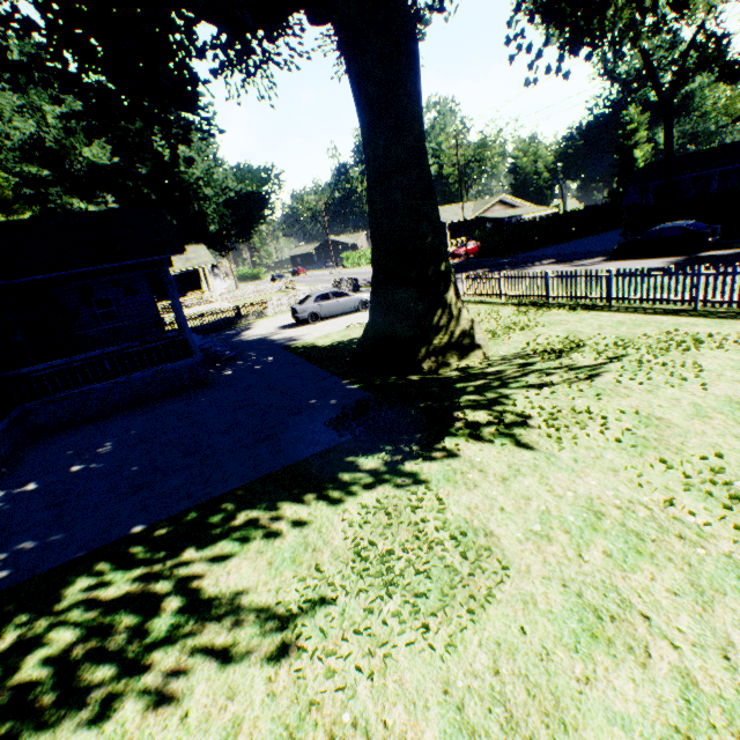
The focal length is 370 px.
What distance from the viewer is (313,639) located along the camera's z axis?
3750 millimetres

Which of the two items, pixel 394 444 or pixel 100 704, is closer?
pixel 100 704

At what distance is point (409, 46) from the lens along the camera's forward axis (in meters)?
8.36

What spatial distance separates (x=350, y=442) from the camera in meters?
7.42

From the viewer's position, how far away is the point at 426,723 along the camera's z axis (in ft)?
9.68

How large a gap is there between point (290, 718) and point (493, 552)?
8.46 ft

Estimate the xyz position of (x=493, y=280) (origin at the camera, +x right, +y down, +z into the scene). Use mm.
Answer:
(5949, -4329, 17875)

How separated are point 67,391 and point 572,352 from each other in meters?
14.6

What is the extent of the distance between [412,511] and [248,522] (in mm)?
2527

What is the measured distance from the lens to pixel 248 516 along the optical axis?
5801 millimetres

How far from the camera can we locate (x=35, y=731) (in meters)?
3.41

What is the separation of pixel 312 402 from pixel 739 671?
8.28 metres

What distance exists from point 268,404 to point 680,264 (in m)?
20.6

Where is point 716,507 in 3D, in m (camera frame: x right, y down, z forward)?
(4.11, 1.62, 4.39)

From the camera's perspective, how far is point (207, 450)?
8.23 m

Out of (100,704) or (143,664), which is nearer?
(100,704)

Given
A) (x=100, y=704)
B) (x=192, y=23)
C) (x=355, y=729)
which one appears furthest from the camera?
(x=192, y=23)

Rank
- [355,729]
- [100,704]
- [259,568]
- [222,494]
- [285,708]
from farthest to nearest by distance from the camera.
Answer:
[222,494] → [259,568] → [100,704] → [285,708] → [355,729]

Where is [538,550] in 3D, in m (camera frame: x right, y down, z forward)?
(1.94, 2.08, 4.26)

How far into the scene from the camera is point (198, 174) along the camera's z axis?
3344 centimetres

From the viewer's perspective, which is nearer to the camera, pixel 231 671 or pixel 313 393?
pixel 231 671

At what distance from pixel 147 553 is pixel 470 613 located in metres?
4.59

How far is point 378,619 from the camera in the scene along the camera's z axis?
12.6 feet
